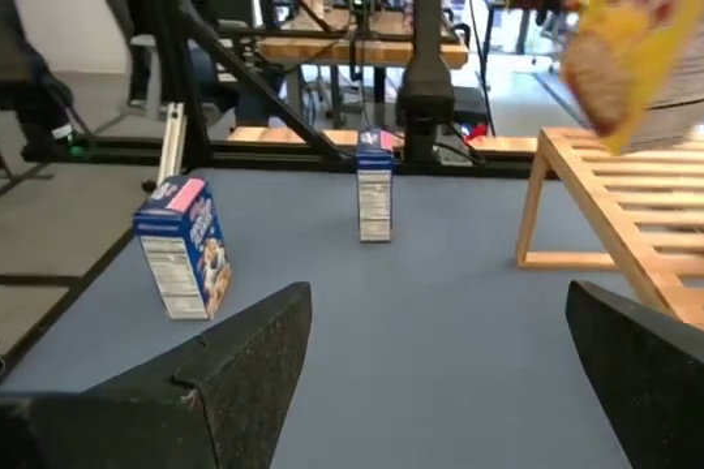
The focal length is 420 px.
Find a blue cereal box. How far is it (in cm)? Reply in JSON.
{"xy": [179, 233], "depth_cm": 35.8}
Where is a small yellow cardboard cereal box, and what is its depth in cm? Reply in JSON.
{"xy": [656, 50], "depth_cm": 17.4}
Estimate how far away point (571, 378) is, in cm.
38.0
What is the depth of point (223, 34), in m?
1.662
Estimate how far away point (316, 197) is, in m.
0.632
